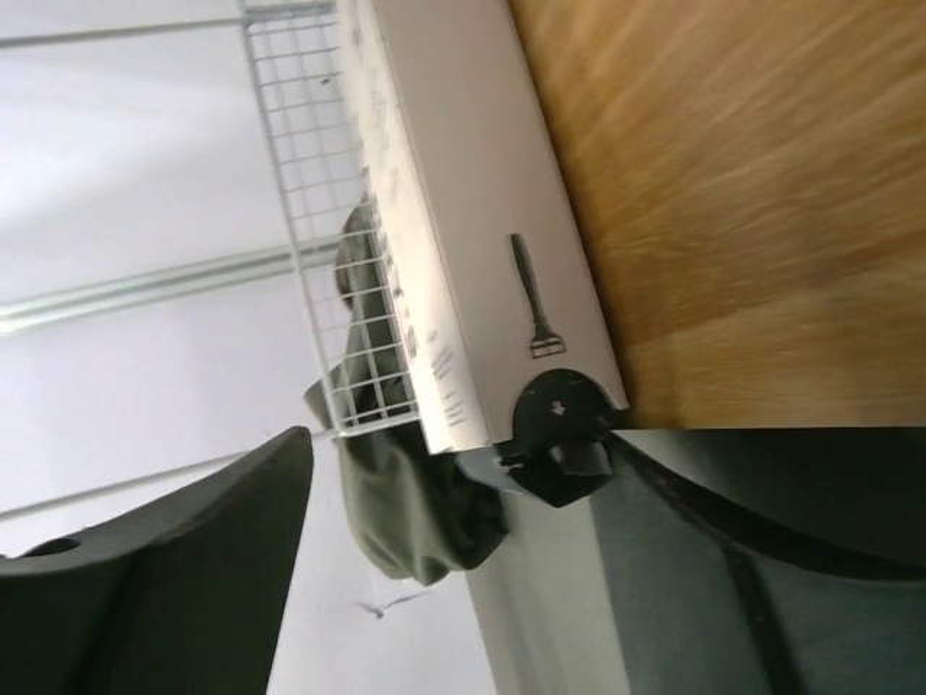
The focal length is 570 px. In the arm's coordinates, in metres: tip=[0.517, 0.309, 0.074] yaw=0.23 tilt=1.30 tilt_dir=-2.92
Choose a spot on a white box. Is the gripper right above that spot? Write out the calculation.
White box: at (442, 97)
Going straight down, the gripper lands at: (456, 427)
Offset right in the image ≈ -0.043 m
Offset up in the image ≈ 0.067 m
Image right, in the arm's axes = (cos(yaw), sin(yaw)) = (cos(0.23), sin(0.23)) = (0.974, 0.228)
Image up, in the arm's axes = (-sin(yaw), cos(yaw)) = (-0.228, 0.974)
Move = offset right × image right + offset up × image up = -0.043 × (0.974, 0.228) + 0.067 × (-0.228, 0.974) = (-0.057, 0.055) m
Goal = tip + move = (0.517, 0.309) + (-0.057, 0.055) = (0.460, 0.364) m
Distance to move = √((-0.057)² + 0.055²) = 0.079 m
Lined up (within 0.02 m)? 0.079 ≥ 0.02, so no
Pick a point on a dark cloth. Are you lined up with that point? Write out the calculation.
Dark cloth: at (426, 521)
Going straight down, the gripper lands at: (456, 427)
Offset right in the image ≈ -0.061 m
Offset up in the image ≈ -0.190 m
Image right, in the arm's axes = (cos(yaw), sin(yaw)) = (cos(0.23), sin(0.23)) = (0.974, 0.228)
Image up, in the arm's axes = (-sin(yaw), cos(yaw)) = (-0.228, 0.974)
Move = offset right × image right + offset up × image up = -0.061 × (0.974, 0.228) + (-0.190) × (-0.228, 0.974) = (-0.016, -0.199) m
Goal = tip + move = (0.517, 0.309) + (-0.016, -0.199) = (0.501, 0.110) m
Distance to move = √((-0.016)² + (-0.199)²) = 0.200 m
Lined up (within 0.02 m)? 0.200 ≥ 0.02, so no
